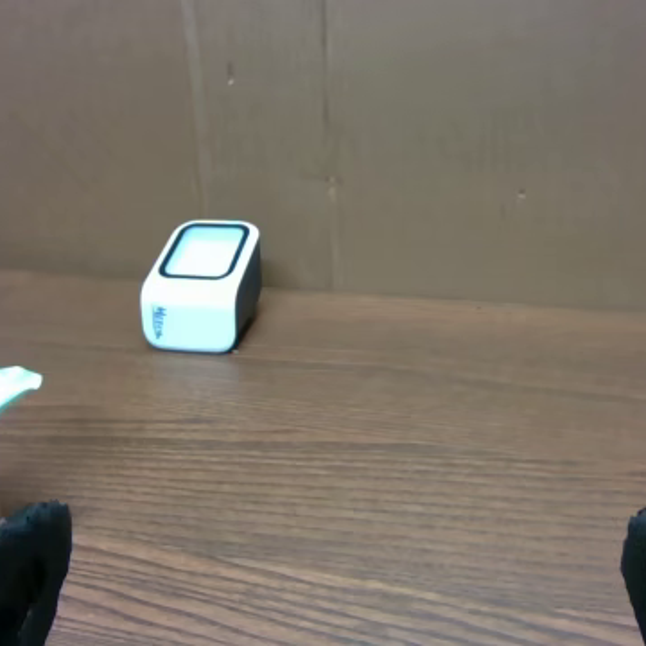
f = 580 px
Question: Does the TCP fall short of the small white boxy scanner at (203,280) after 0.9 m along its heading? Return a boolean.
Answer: false

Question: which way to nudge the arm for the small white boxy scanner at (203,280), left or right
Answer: left

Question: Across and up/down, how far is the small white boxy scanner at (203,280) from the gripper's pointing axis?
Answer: 0.132 m left; 0.113 m down

